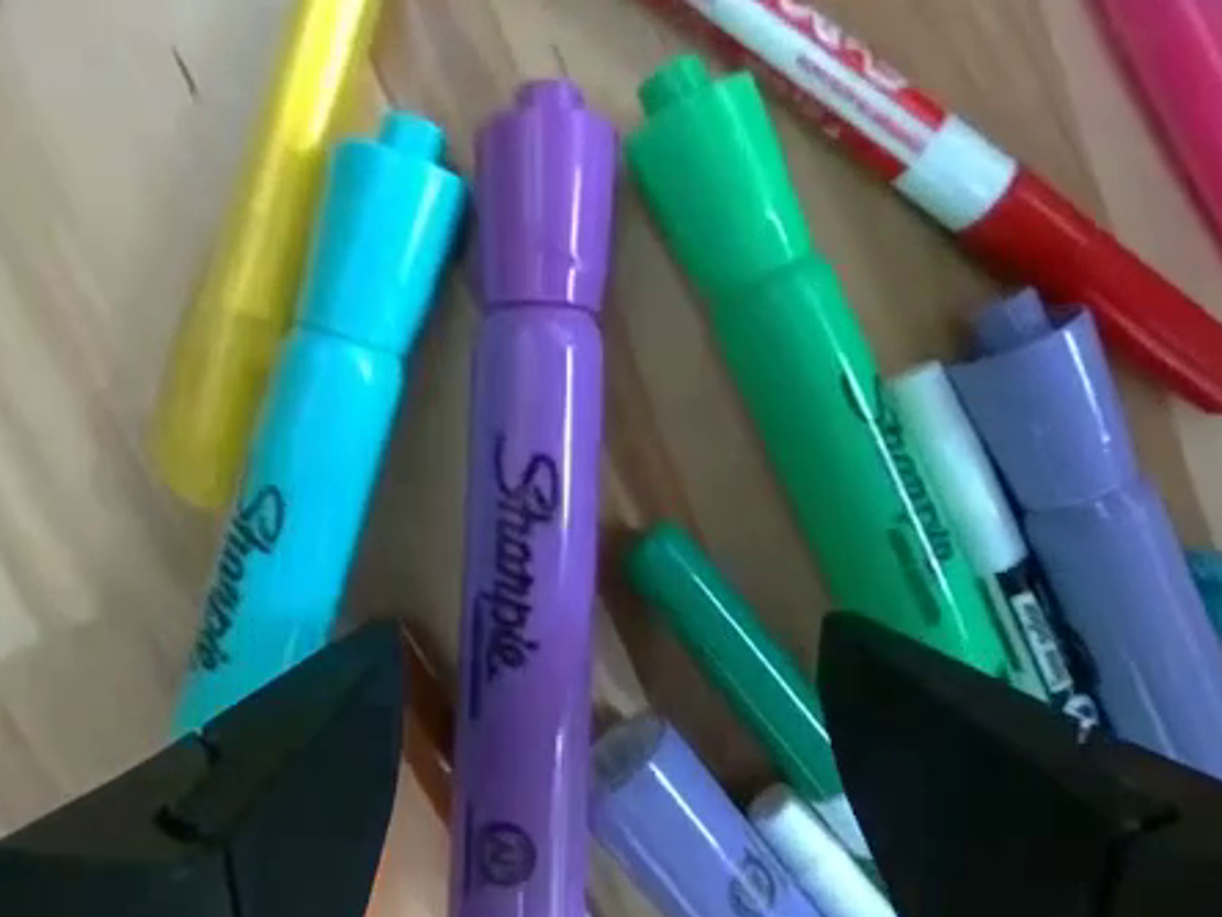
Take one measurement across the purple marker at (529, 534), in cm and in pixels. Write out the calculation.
True size ~ 1.6 cm
Edge pixels: (467, 532), (596, 537)
Apparent size = sqrt((596 - 467)**2 + (537 - 532)**2) = 129 px
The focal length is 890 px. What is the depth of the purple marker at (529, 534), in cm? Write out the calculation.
Depth = focal length * true size / apparent size = 890 * 1.6 / 129 = 11.0 cm
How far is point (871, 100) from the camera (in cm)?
11.4
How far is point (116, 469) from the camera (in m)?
0.12
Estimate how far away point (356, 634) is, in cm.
9.7
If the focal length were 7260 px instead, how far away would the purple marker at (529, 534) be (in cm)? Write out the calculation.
Depth = focal length * true size / apparent size = 7260 * 1.6 / 129 = 90.0 cm
